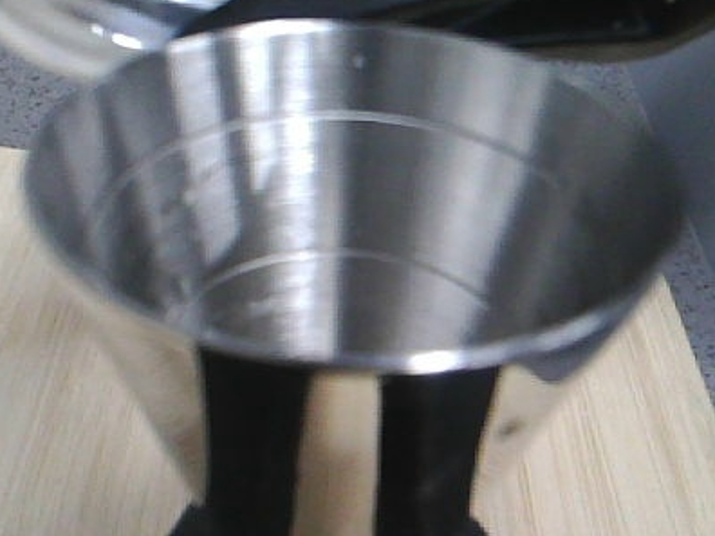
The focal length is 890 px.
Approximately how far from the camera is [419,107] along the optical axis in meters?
0.090

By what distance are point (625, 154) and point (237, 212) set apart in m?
0.037

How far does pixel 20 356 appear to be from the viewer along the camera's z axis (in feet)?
0.753

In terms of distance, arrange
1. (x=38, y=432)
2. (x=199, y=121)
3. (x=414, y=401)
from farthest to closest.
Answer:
(x=38, y=432) → (x=199, y=121) → (x=414, y=401)

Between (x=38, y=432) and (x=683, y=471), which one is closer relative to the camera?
(x=38, y=432)

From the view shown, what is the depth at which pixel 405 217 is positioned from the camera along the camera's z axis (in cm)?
10.2

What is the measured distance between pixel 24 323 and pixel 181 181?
0.174 meters

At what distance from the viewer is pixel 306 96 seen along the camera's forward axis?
94 millimetres

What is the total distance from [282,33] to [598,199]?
3.6 centimetres

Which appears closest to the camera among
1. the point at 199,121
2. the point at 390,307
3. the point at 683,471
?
the point at 199,121

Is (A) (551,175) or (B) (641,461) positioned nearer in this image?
(A) (551,175)

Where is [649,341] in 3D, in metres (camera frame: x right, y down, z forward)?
(0.088, 0.022, 0.272)

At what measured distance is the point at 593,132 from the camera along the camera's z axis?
81 millimetres

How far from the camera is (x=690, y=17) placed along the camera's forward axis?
114 mm

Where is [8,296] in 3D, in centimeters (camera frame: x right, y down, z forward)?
(-9.7, 0.8, 24.4)

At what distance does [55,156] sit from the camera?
0.218ft

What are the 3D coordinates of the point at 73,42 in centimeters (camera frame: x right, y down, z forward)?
(-3.3, -2.6, 10.3)

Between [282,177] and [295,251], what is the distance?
12 mm

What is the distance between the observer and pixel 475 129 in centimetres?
9.0

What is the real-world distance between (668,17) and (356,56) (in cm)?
4.6

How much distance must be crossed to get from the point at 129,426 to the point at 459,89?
0.157 metres

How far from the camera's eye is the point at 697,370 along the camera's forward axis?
26.7cm

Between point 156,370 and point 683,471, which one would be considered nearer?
point 156,370
